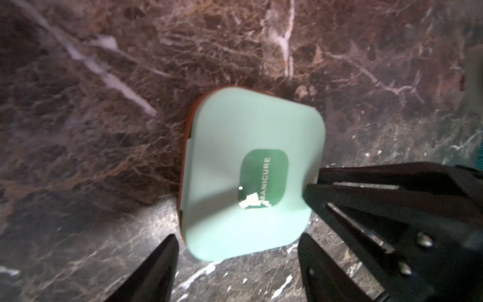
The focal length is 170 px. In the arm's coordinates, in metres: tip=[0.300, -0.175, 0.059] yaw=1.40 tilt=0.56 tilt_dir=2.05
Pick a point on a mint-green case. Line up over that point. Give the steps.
Mint-green case: pixel (230, 136)
Where the gripper would land: (225, 224)
Error right in the image ~ 0.003 m
Error up in the image ~ 0.054 m
Image right, in the arm's axes = (cos(yaw), sin(yaw)) = (cos(1.40), sin(1.40)) = (0.170, 0.985)
Image up, in the arm's axes = (-sin(yaw), cos(yaw)) = (-0.985, 0.170)
Move = error right * image right + error up * image up = 0.003 * (0.170, 0.985) + 0.054 * (-0.985, 0.170) = (-0.053, 0.012) m
New position = tip + move = (0.300, -0.175) + (-0.053, 0.012) = (0.247, -0.163) m
Length of the move = sqrt((-0.053)**2 + 0.012**2) = 0.054 m
Lined up already (within 0.02 m)? 0.054 >= 0.02, so no
